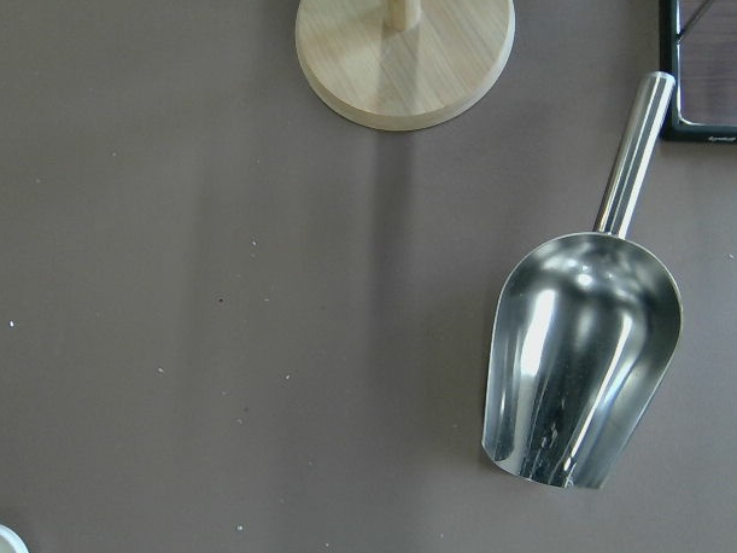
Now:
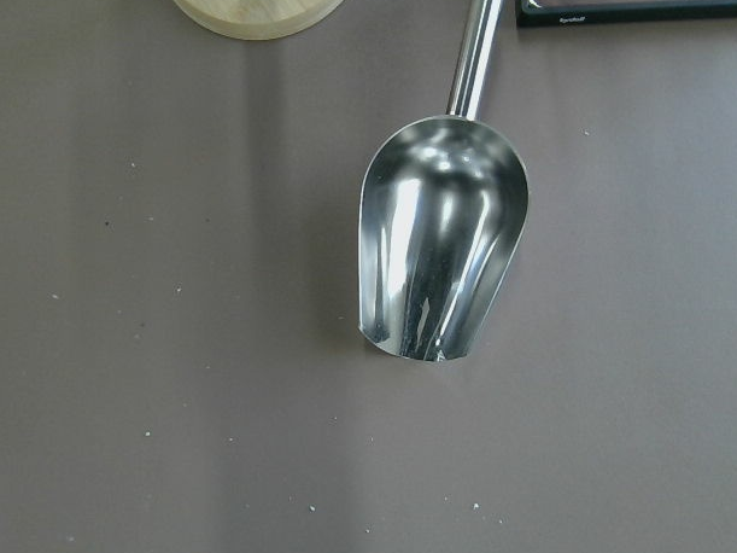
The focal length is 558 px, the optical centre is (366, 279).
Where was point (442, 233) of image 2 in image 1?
[577, 351]
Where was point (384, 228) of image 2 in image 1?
[515, 340]
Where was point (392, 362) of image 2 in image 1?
[508, 482]
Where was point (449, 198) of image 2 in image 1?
[588, 314]
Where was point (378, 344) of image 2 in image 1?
[497, 462]
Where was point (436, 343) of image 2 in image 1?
[563, 468]
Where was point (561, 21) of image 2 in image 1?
[710, 139]
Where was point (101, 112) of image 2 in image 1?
[227, 188]
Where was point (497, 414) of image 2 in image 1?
[621, 552]
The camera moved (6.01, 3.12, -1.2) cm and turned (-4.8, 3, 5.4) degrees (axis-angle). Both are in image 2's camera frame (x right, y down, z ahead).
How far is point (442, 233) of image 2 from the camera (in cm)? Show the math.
Same point in image 1: (577, 351)
Lens distortion: small
Corrected for the turn = (577, 351) rotated by (4.8, -3, -5.4) degrees = (547, 285)
Shift in x = 547 - 442 = 105 px
Pixels from centre = 547 - 366 = 181 px
Depth = (focal length × move right - pixels from centre × move ahead) / shift = (558 × 6.01 - 181 × (-1.2)) / 105 = (3353.58 - (-217.2)) / 105 = 3570.78 / 105 = 34.0 cm
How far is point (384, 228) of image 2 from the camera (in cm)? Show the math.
Same point in image 1: (515, 340)
Lens distortion: small
Corrected for the turn = (515, 340) rotated by (4.8, -3, -5.4) degrees = (486, 280)
Shift in x = 486 - 384 = 102 px
Pixels from centre = 486 - 366 = 120 px
Depth = (focal length × move right - pixels from centre × move ahead) / shift = (558 × 6.01 - 120 × (-1.2)) / 102 = (3353.58 - (-144)) / 102 = 3497.58 / 102 = 34.3 cm
